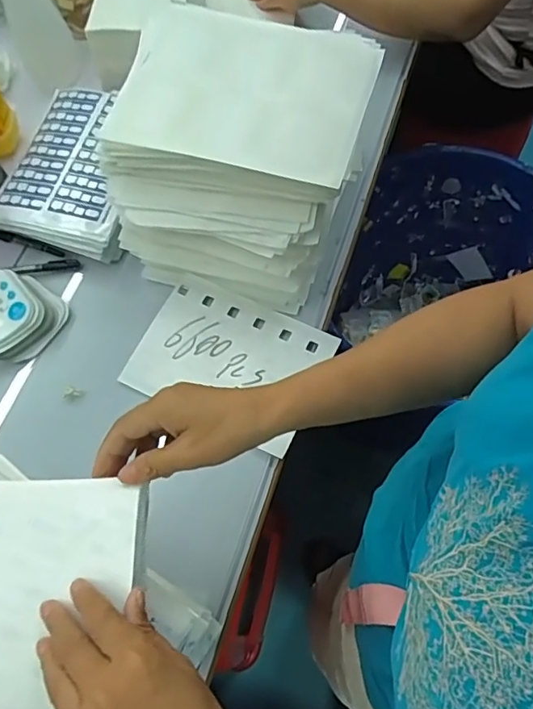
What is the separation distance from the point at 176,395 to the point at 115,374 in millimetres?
307

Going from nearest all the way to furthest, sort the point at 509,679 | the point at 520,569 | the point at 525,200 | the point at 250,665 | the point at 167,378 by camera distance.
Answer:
the point at 509,679 < the point at 520,569 < the point at 167,378 < the point at 525,200 < the point at 250,665

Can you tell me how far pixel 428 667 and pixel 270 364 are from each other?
414 mm

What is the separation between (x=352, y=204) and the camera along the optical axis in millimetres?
737

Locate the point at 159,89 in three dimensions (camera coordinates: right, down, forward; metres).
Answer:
(-0.123, -0.306, 0.619)

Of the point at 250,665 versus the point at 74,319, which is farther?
the point at 250,665

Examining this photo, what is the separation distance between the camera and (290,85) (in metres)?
0.595

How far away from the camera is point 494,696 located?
0.771 feet

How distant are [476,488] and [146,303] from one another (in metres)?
0.509

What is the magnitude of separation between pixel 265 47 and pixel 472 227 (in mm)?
692

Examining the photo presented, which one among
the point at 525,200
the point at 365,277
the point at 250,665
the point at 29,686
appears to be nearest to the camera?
the point at 29,686

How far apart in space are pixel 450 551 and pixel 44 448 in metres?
0.494

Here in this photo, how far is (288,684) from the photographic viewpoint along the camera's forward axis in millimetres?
1143

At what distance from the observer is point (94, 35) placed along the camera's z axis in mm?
760

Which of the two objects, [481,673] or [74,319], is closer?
[481,673]

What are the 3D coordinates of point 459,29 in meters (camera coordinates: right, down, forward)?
(0.317, -0.535, 0.875)

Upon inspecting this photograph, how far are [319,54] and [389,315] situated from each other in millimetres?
824

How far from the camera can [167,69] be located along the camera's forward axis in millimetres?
612

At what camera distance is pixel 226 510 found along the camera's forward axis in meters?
0.590

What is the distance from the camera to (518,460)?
0.274 meters

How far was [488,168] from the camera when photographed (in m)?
1.018

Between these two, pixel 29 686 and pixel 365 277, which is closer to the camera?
pixel 29 686

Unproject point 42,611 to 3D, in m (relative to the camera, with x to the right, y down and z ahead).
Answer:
(-0.151, 0.174, 0.358)
